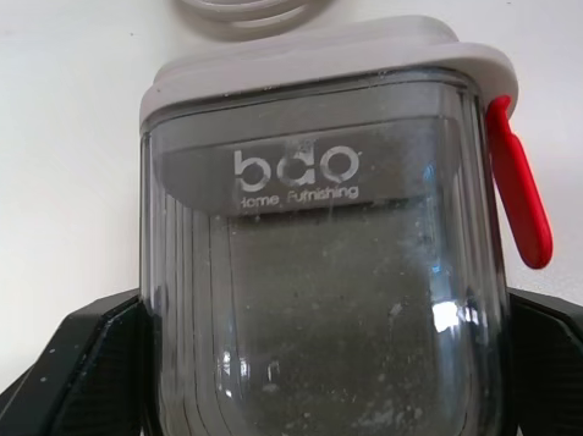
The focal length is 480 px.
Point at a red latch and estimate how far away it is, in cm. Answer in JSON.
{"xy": [512, 171], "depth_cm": 9.0}
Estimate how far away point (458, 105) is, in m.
0.084
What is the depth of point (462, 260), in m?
0.081
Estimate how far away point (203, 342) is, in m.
0.086
